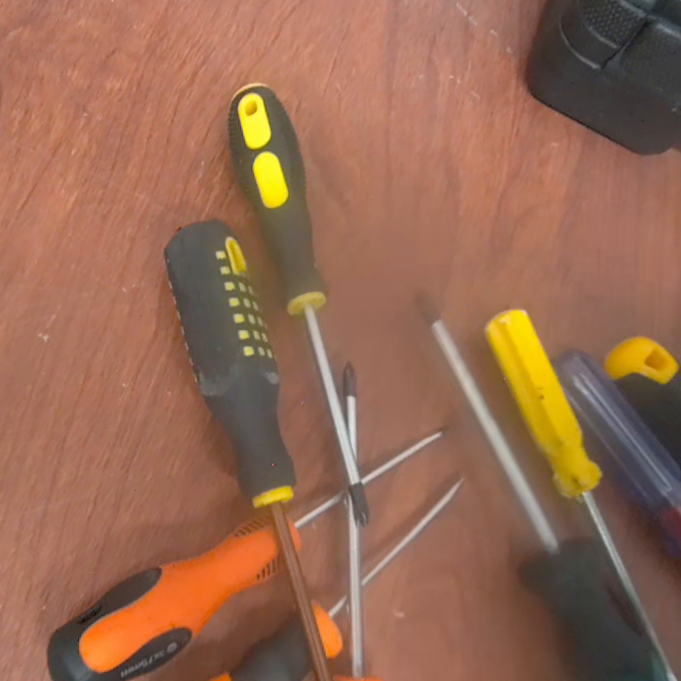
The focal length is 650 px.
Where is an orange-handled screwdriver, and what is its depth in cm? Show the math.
Location: (150, 614)
Edges: (141, 571), (188, 642)
Apparent span = √((188 − 141)² + (642 − 571)²) = 85 px
Actual span ≈ 2.4 cm
Distance = focal length × actual span ÷ apparent span = 650 × 2.4 ÷ 85 = 18.4 cm
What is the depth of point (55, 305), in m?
0.232
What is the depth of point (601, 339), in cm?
27.2
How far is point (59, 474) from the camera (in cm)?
21.8
